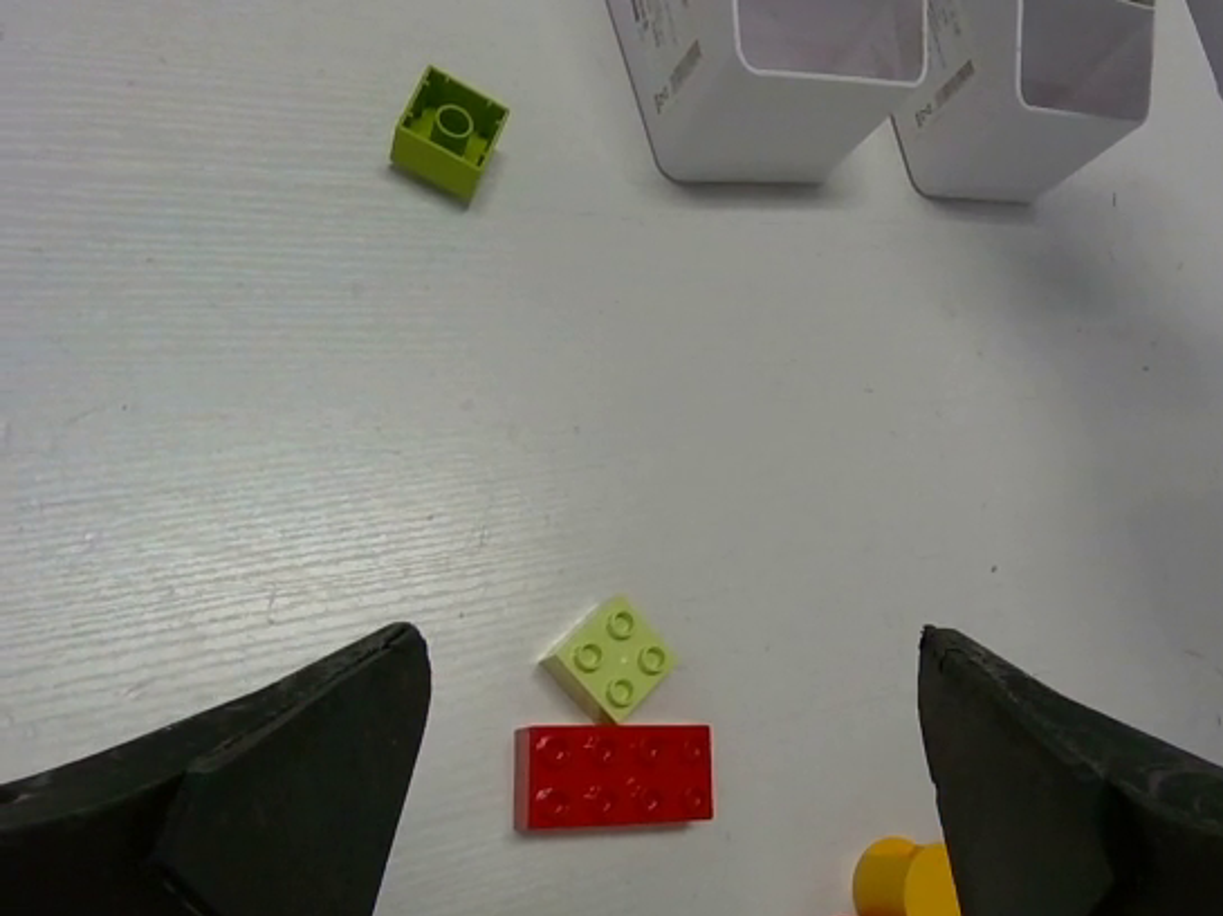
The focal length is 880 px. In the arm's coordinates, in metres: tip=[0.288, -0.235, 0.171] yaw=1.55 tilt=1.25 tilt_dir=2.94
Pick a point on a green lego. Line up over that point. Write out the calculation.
Green lego: pixel (452, 124)
Where the gripper would land: (454, 738)
Gap right in the picture ≈ -0.027 m
Gap up in the picture ≈ 0.217 m
Picture right, in the arm's axes = (cos(yaw), sin(yaw)) = (cos(1.55), sin(1.55)) = (0.021, 1.000)
Picture up, in the arm's axes = (-sin(yaw), cos(yaw)) = (-1.000, 0.021)
Move = gap right × picture right + gap up × picture up = -0.027 × (0.021, 1.000) + 0.217 × (-1.000, 0.021) = (-0.218, -0.022) m
New position = tip + move = (0.288, -0.235) + (-0.218, -0.022) = (0.070, -0.257) m
Distance to move = √((-0.218)² + (-0.022)²) = 0.219 m
Lined up to begin with (within 0.02 m)? 0.219 ≥ 0.02, so no
